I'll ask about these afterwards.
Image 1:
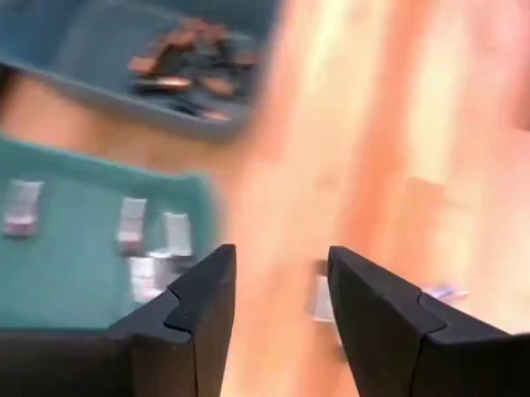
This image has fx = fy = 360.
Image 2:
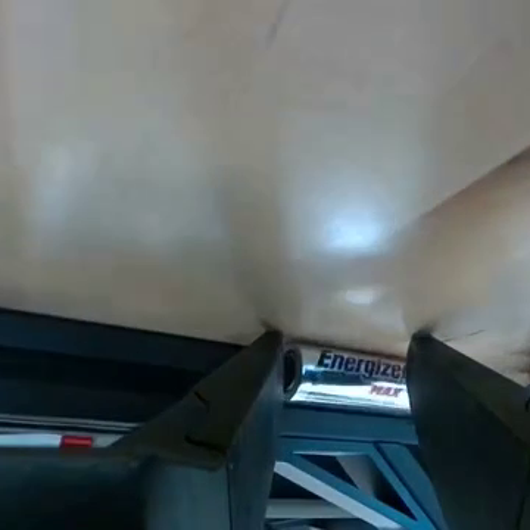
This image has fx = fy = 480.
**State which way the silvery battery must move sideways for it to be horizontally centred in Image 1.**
Right

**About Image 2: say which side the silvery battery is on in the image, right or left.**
Right

